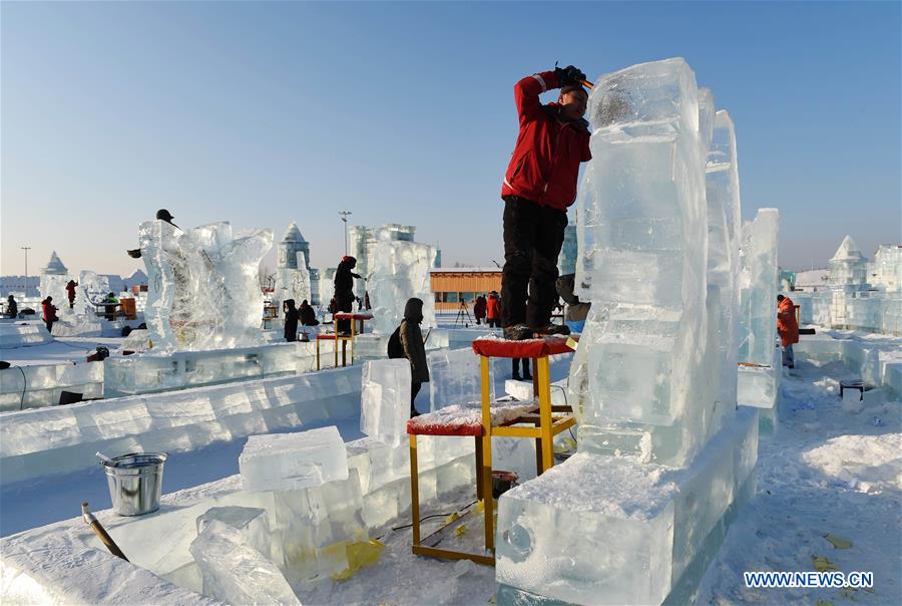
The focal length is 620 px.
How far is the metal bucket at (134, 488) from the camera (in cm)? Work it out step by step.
Edge pixels: (101, 461), (166, 461)
Physical span: about 29.6 cm
Apparent span = 166 - 101 = 65 px
Distance from the camera = focal length * physical span / apparent span = 620 * 29.6 / 65 = 282.3 cm
